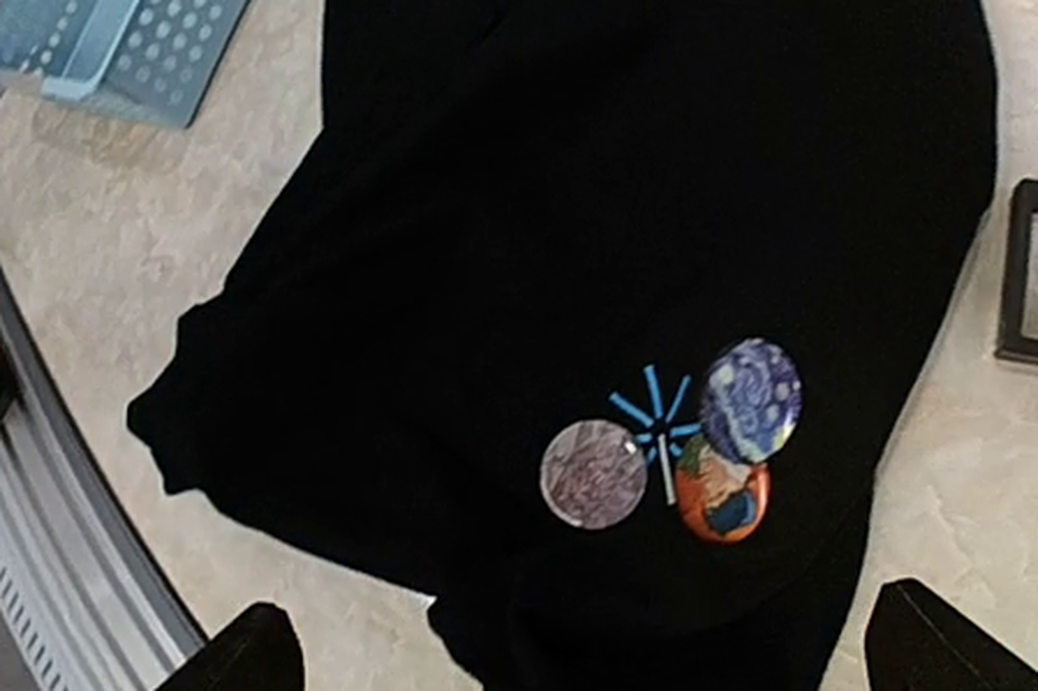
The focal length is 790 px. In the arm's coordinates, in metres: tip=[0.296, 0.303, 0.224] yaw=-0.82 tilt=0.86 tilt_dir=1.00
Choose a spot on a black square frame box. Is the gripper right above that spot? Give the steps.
Black square frame box: pixel (1036, 197)
Where the gripper would land: (720, 570)
Error right in the picture ≈ 0.137 m
Error up in the picture ≈ 0.125 m
Picture right, in the arm's axes = (cos(yaw), sin(yaw)) = (cos(-0.82), sin(-0.82)) = (0.682, -0.731)
Picture up, in the arm's axes = (-sin(yaw), cos(yaw)) = (0.731, 0.682)
Move = error right · picture right + error up · picture up = 0.137 · (0.682, -0.731) + 0.125 · (0.731, 0.682) = (0.185, -0.015) m
Goal = tip + move = (0.296, 0.303) + (0.185, -0.015) = (0.481, 0.288) m
Distance to move = √(0.185² + (-0.015)²) = 0.186 m
Lined up (within 0.02 m)? 0.186 ≥ 0.02, so no
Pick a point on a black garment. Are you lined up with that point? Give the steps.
Black garment: pixel (662, 79)
Where the gripper would land: (720, 570)
Error right in the picture ≈ -0.009 m
Error up in the picture ≈ 0.204 m
Picture right, in the arm's axes = (cos(yaw), sin(yaw)) = (cos(-0.82), sin(-0.82)) = (0.682, -0.731)
Picture up, in the arm's axes = (-sin(yaw), cos(yaw)) = (0.731, 0.682)
Move = error right · picture right + error up · picture up = -0.009 · (0.682, -0.731) + 0.204 · (0.731, 0.682) = (0.143, 0.146) m
Goal = tip + move = (0.296, 0.303) + (0.143, 0.146) = (0.439, 0.449) m
Distance to move = √(0.143² + 0.146²) = 0.204 m
Lined up (within 0.02 m)? 0.204 ≥ 0.02, so no
